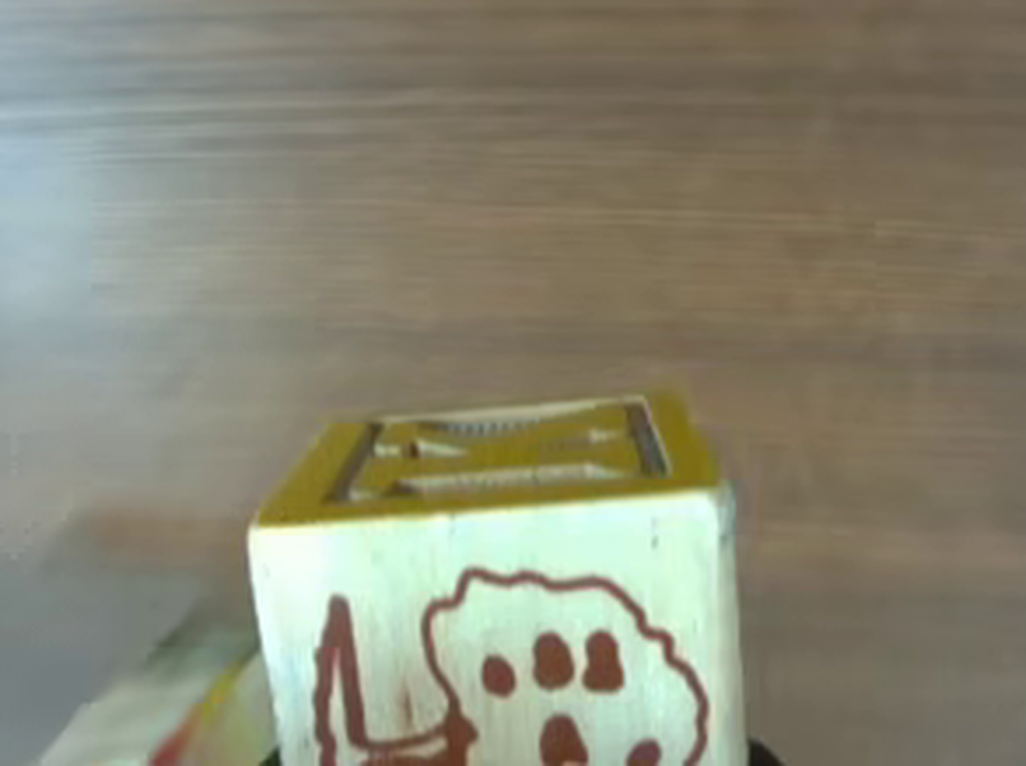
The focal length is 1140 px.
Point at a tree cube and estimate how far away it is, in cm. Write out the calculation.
Position in the image: (488, 543)
Edge pixels: (276, 687), (737, 659)
Span in pixels = √((737 − 276)² + (687 − 659)²) = 462 px
True span ≈ 3.0 cm
Distance from the camera = focal length × true span / span in pixels = 1140 × 3.0 / 462 = 7.4 cm
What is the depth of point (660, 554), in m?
0.07
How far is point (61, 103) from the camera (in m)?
0.28
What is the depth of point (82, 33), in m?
0.28
